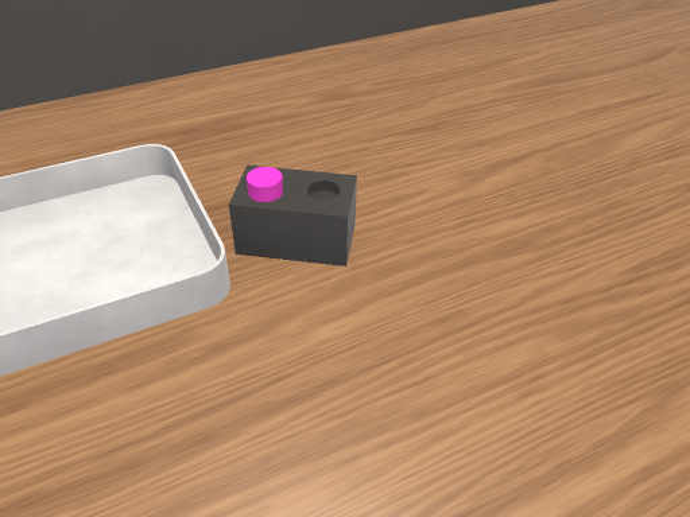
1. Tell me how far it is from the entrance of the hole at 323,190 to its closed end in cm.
About 1 cm
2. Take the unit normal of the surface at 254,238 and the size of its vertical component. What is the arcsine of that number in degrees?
About 0°
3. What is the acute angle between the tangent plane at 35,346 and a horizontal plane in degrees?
About 90°
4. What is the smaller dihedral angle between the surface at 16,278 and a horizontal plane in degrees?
About 0°
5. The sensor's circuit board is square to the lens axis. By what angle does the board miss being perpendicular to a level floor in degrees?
About 42°
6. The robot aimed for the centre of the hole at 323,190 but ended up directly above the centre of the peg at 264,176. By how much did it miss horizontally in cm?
About 4 cm
